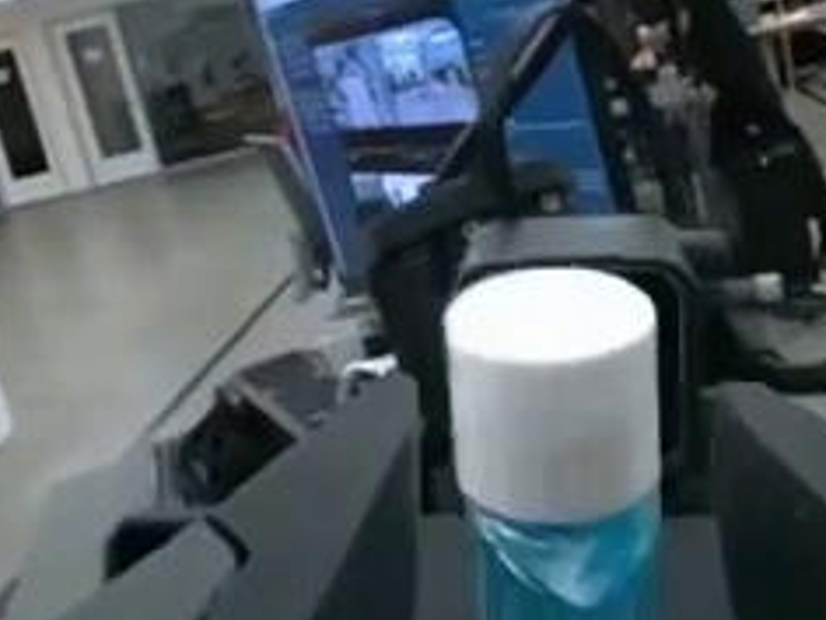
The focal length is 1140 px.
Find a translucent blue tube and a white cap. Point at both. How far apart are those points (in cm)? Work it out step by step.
Translucent blue tube: at (565, 572), depth ≈ 12.9 cm
White cap: at (547, 331), depth ≈ 12.2 cm
Gap across the image ≈ 2.8 cm
Depth gap = 12.9 − 12.2 = 0.7 cm
Straight-line distance = √(gap across the image² + depth gap²) = √(2.8² + 0.7²) = 2.9 cm
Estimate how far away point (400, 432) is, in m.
0.093
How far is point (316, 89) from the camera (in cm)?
139.4
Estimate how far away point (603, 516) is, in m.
0.125
